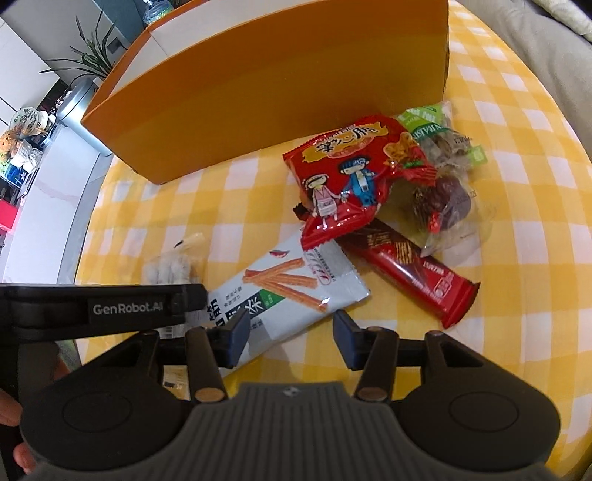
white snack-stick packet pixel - column 285, row 287
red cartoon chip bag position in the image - column 350, row 178
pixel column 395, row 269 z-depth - 6.0 inches
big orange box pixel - column 266, row 85
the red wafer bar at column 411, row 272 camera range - 5.8 inches
